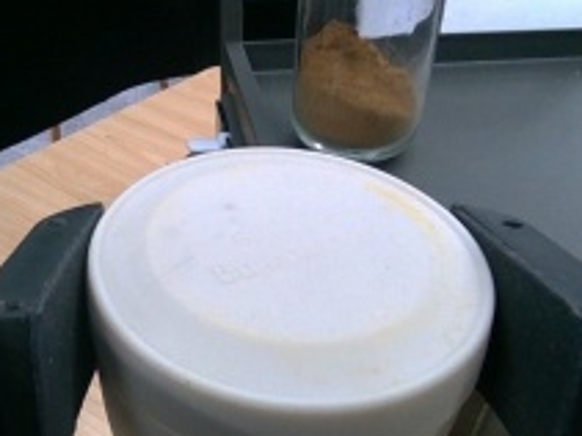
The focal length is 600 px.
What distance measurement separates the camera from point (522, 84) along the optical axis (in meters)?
0.343

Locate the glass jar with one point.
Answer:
[370,23]

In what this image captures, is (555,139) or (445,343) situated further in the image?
(555,139)

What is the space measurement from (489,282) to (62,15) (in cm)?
132.0

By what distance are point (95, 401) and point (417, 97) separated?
0.205 m

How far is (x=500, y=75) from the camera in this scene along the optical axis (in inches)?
13.82

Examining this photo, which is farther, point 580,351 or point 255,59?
point 255,59

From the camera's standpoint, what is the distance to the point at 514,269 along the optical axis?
86mm

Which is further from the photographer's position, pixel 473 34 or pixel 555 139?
pixel 473 34

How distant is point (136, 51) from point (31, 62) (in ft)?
0.920

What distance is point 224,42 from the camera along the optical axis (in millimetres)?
321

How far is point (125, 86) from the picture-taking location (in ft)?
4.733

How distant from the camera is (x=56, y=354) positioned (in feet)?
0.235

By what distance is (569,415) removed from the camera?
0.076 metres

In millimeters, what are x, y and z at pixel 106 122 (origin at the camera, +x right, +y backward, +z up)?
(-169, -530, 87)

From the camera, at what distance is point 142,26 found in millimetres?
1397

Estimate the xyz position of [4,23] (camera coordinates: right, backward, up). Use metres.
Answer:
(-0.568, -1.125, 0.386)

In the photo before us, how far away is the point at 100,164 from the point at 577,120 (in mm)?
334
